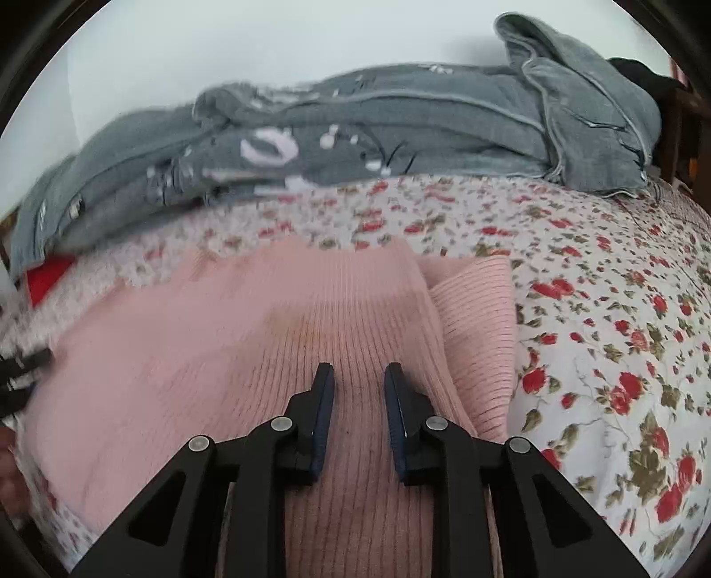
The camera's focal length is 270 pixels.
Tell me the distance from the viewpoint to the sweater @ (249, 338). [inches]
Roughly 6 in from the viewpoint.

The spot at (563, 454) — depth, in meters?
Close to 0.08 m.

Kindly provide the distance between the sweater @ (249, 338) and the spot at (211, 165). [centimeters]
The distance is about 37 cm.

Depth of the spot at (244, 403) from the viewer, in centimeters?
The depth is 11 cm.

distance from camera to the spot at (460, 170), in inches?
Its depth is about 14 in.

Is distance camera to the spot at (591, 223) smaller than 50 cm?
yes

